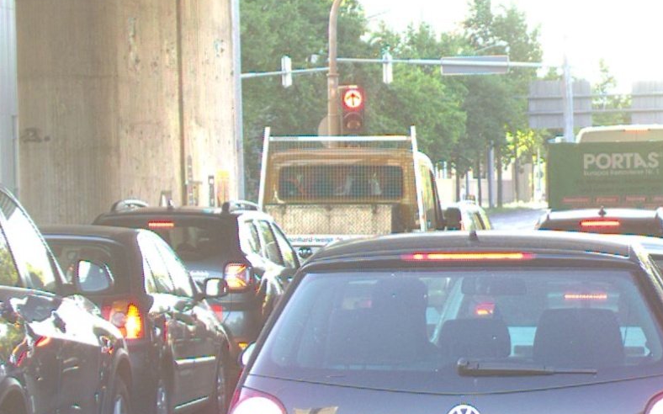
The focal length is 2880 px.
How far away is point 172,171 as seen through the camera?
36.6 metres

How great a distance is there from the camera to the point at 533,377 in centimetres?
845

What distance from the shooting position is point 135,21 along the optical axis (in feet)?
115

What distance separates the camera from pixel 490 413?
847 centimetres

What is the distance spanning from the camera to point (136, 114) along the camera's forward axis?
34.9 m

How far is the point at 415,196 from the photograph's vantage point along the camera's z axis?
32.8m

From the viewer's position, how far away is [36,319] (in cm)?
1163

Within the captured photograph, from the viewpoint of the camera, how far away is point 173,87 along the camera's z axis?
36.8 metres
